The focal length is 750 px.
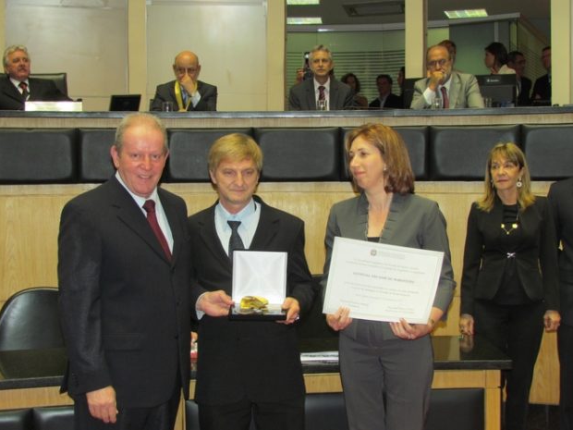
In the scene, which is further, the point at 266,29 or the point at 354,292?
the point at 266,29

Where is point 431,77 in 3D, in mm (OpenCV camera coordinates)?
(1081, -1030, 5664)

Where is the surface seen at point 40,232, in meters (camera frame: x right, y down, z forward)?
(-1.48, 0.11, 4.52)

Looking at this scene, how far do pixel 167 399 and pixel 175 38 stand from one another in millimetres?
7762

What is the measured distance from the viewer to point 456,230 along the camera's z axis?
461 cm

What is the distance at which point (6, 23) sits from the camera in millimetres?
9111

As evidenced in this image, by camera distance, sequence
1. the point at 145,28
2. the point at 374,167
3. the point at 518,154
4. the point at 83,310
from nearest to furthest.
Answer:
the point at 83,310, the point at 374,167, the point at 518,154, the point at 145,28

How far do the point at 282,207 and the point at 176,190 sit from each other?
667mm

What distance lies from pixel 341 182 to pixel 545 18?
1120 cm

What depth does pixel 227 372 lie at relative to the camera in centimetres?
249

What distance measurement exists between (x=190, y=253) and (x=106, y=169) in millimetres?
2189

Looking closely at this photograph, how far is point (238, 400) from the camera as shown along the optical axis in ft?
8.15

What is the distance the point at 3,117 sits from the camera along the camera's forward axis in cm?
460

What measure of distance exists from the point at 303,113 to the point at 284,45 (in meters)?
5.03

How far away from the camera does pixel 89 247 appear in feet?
7.17

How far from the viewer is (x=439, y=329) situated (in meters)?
4.60

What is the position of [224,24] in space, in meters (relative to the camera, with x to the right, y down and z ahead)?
(-0.79, -2.42, 9.58)

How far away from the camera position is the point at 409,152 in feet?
15.0

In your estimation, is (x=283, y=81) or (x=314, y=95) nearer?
(x=314, y=95)

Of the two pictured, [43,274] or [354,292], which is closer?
[354,292]

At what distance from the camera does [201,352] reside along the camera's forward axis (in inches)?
101

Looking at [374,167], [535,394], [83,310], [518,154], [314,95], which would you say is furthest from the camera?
[314,95]

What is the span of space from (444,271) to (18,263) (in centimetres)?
289
